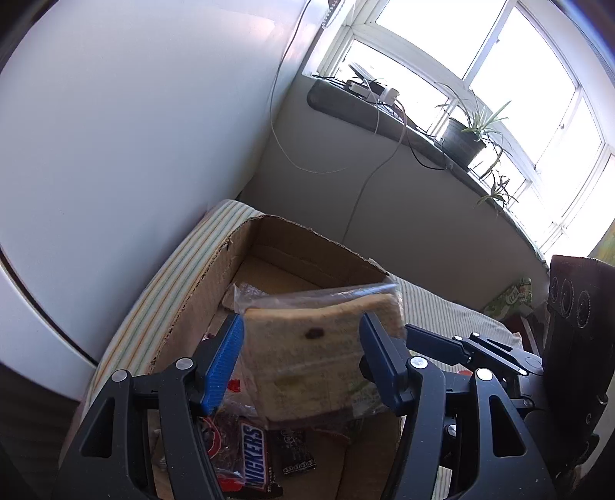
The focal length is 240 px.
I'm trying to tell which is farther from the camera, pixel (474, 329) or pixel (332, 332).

Pixel (474, 329) is further away.

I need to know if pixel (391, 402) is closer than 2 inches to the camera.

no

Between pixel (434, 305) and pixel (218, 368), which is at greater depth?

Pixel (434, 305).

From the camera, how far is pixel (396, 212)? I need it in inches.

Roughly 26 inches.

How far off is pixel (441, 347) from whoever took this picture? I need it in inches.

Its depth is about 6 inches.

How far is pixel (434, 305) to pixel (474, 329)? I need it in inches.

About 5 inches.

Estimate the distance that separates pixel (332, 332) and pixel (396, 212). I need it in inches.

Roughly 24 inches.

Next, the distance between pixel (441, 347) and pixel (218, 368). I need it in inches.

I'd say 6 inches.

